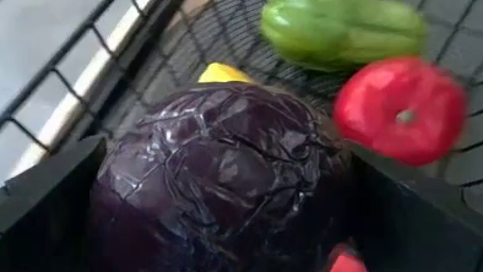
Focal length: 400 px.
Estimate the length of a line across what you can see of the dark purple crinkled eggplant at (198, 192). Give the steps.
Real size ≈ 5.5 cm
Endpoints: (91, 192), (349, 192)
Apparent size = 349 - 91 = 258 px
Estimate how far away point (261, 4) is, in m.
0.337
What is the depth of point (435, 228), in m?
0.069
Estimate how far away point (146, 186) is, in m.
0.076
